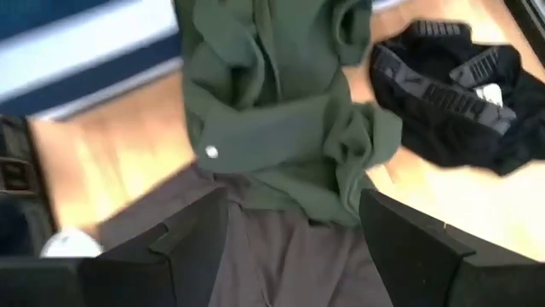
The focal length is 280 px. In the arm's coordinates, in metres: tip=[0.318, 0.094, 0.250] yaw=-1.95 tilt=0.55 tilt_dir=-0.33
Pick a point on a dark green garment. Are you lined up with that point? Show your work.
Dark green garment: pixel (281, 119)
Where the gripper would land: (285, 204)
Error right in the image ≈ -0.005 m
Error up in the image ≈ 0.088 m
Image right, in the arm's axes = (cos(yaw), sin(yaw)) = (cos(-1.95), sin(-1.95)) = (-0.370, -0.929)
Image up, in the arm's axes = (-sin(yaw), cos(yaw)) = (0.929, -0.370)
Move = error right * image right + error up * image up = -0.005 * (-0.370, -0.929) + 0.088 * (0.929, -0.370) = (0.084, -0.028) m
Goal = tip + move = (0.318, 0.094) + (0.084, -0.028) = (0.402, 0.066) m
Distance to move = sqrt(0.084^2 + (-0.028)^2) = 0.089 m
Lined up (within 0.02 m)? 0.089 >= 0.02, so no
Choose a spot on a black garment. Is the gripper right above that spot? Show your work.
Black garment: pixel (450, 94)
Where the gripper would land: (285, 204)
Error right in the image ≈ 0.220 m
Error up in the image ≈ 0.143 m
Image right, in the arm's axes = (cos(yaw), sin(yaw)) = (cos(-1.95), sin(-1.95)) = (-0.370, -0.929)
Image up, in the arm's axes = (-sin(yaw), cos(yaw)) = (0.929, -0.370)
Move = error right * image right + error up * image up = 0.220 * (-0.370, -0.929) + 0.143 * (0.929, -0.370) = (0.051, -0.257) m
Goal = tip + move = (0.318, 0.094) + (0.051, -0.257) = (0.369, -0.163) m
Distance to move = sqrt(0.051^2 + (-0.257)^2) = 0.262 m
Lined up (within 0.02 m)? 0.262 >= 0.02, so no
